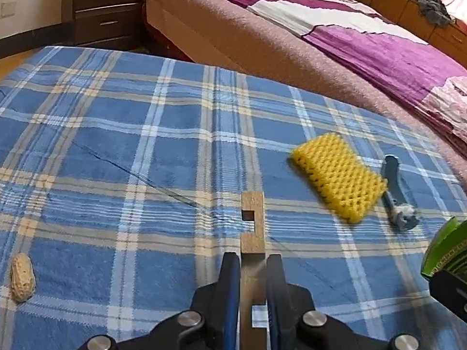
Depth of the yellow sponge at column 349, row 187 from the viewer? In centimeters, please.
23.4 cm.
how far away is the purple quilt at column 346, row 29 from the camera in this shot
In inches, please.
36.4 in.
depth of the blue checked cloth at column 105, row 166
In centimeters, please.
19.1 cm.
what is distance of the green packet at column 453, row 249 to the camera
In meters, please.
0.167 m.
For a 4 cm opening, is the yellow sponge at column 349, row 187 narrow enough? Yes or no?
No.
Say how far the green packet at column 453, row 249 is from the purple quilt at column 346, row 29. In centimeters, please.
99.0 cm.
